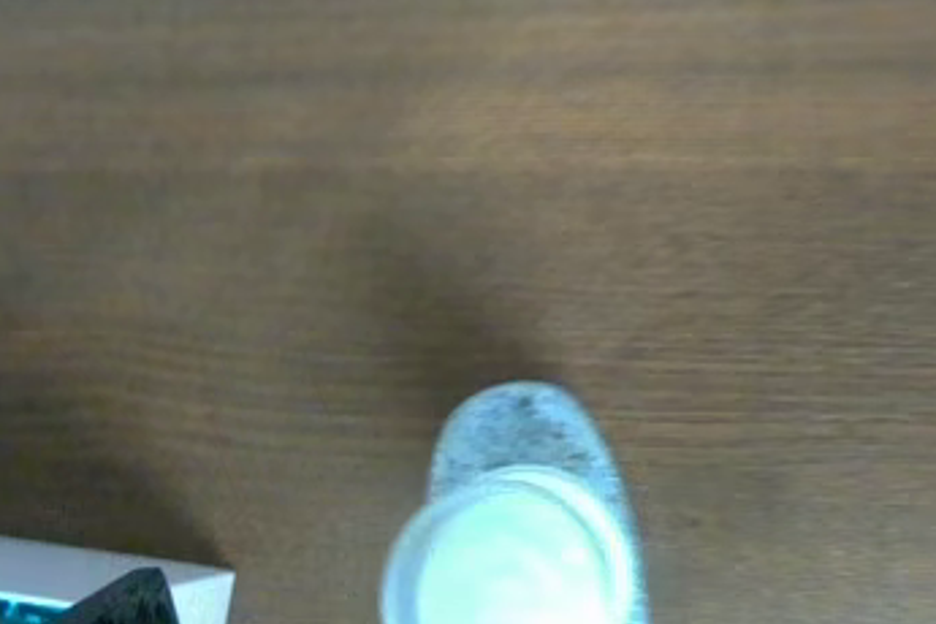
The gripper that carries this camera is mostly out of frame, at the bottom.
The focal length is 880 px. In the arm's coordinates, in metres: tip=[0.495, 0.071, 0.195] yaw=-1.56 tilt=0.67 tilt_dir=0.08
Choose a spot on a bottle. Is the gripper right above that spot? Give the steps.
Bottle: at (516, 584)
Spot straight below the gripper: (567, 590)
Error right in the image ≈ -0.008 m
Error up in the image ≈ 0.001 m
Image right, in the arm's axes = (cos(yaw), sin(yaw)) = (cos(-1.56), sin(-1.56)) = (0.011, -1.000)
Image up, in the arm's axes = (-sin(yaw), cos(yaw)) = (1.000, 0.011)
Move = error right · image right + error up · image up = -0.008 · (0.011, -1.000) + 0.001 · (1.000, 0.011) = (0.001, 0.008) m
Target = tip + move = (0.495, 0.071) + (0.001, 0.008) = (0.496, 0.079) m
Length of the move = √(0.001² + 0.008²) = 0.008 m
Lined up (within 0.02 m)? 0.008 < 0.02, so yes
